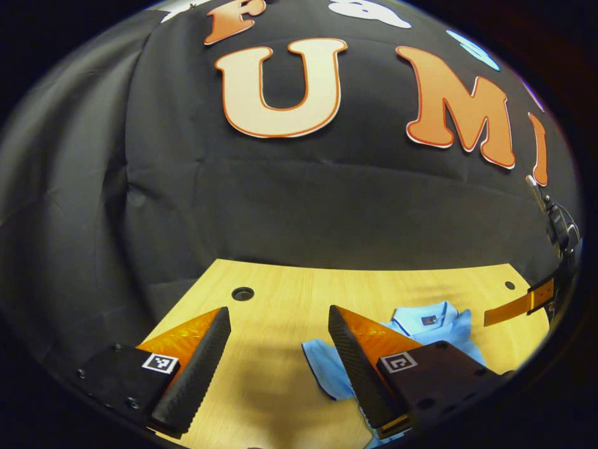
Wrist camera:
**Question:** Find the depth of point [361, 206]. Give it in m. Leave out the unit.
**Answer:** 0.443

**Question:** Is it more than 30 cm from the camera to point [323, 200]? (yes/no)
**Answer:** yes

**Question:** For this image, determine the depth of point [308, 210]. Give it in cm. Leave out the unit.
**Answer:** 46.8

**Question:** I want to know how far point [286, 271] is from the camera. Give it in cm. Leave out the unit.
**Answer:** 54.6

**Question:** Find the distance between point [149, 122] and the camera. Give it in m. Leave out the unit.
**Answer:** 0.364

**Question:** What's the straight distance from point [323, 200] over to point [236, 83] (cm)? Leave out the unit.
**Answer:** 37.4

